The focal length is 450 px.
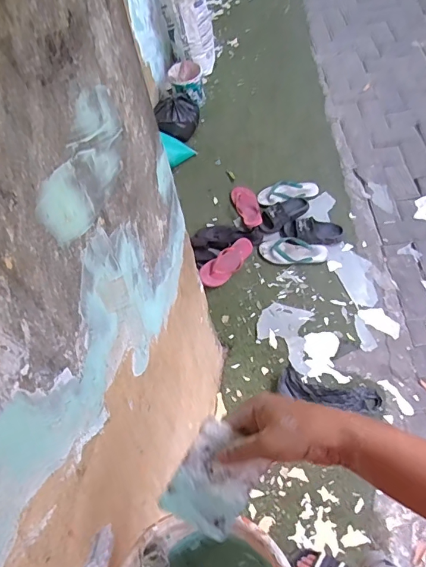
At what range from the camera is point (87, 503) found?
0.545 metres

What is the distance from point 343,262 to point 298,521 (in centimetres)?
90.0

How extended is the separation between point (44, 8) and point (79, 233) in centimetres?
21.4

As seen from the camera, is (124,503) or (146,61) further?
(146,61)

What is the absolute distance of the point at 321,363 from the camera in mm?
1496

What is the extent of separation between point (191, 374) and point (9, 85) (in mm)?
826

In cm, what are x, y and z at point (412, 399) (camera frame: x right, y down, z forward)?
(63.4, 37.1, 142.9)

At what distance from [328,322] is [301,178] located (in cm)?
73.0

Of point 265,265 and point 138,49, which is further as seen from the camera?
point 138,49

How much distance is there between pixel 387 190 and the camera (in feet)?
6.296

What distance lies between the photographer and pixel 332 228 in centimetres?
175.1

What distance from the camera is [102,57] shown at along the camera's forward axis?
53.6 centimetres

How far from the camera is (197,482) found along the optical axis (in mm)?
466

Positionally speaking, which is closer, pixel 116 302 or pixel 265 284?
pixel 116 302

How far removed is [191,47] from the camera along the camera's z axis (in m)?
2.373

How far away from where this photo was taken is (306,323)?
5.090 feet

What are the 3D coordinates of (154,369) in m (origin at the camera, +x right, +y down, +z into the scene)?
(-0.101, 0.149, 0.779)

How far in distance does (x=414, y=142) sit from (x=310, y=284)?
0.969 m

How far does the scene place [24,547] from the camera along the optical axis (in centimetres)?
41.8

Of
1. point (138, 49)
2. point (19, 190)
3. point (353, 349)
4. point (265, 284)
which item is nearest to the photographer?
point (19, 190)

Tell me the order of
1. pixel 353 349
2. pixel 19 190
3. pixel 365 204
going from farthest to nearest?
pixel 365 204, pixel 353 349, pixel 19 190

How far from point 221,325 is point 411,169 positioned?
1.142 meters

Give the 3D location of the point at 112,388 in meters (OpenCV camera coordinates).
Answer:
(-0.134, 0.140, 0.597)
